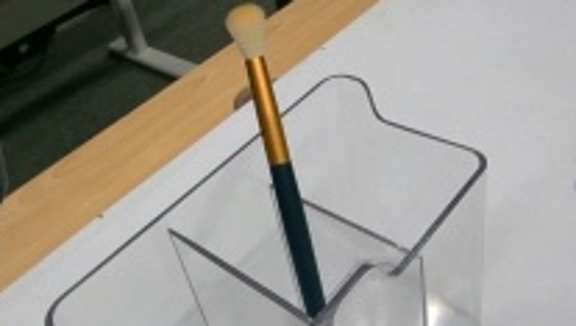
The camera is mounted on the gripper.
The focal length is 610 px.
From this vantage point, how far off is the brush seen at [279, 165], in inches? 7.6 in
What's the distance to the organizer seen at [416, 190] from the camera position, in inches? 8.7 in
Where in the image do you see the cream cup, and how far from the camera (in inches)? no cream cup in view
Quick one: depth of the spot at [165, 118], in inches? 17.4 in
